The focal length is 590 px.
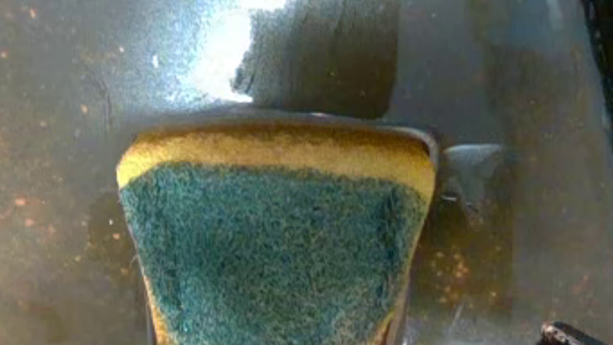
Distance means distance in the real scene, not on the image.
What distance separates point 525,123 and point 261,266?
6.0cm

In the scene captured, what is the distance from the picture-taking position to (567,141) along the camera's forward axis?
0.12 meters

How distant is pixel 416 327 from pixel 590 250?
3.8cm

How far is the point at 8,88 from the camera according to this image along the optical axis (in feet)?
0.39

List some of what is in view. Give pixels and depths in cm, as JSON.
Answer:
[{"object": "sponge", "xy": [281, 265], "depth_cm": 10.5}]

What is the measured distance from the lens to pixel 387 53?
0.383 ft

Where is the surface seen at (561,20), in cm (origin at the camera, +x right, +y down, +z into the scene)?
(4.8, -2.9, 11.5)

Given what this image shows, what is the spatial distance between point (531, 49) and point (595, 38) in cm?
1.1

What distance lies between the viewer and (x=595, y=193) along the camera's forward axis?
12.2 cm

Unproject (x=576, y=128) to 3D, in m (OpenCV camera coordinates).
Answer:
(0.052, -0.009, 0.119)

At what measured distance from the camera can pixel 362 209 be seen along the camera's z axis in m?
0.10

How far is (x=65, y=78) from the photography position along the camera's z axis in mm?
118

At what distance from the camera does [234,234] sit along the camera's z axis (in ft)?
0.34

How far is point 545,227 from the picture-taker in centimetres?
12.4
